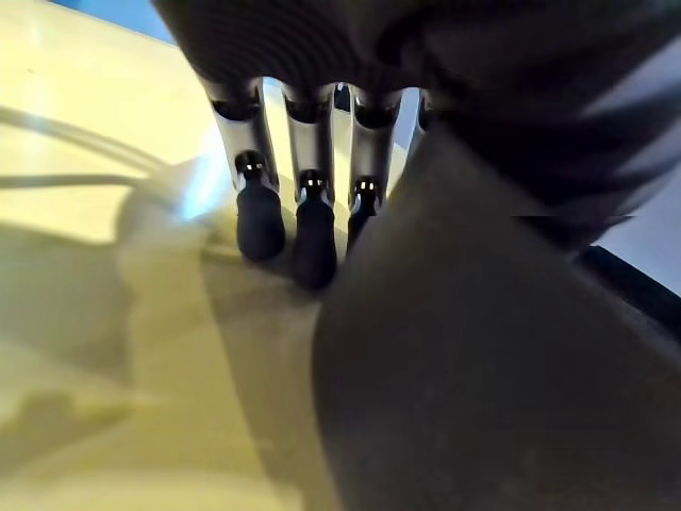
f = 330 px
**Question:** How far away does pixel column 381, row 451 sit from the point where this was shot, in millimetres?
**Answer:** 72 mm

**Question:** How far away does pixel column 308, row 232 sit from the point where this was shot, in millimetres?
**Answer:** 127 mm

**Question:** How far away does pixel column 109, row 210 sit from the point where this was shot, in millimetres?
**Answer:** 127 mm

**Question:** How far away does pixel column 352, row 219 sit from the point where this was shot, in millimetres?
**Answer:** 133 mm

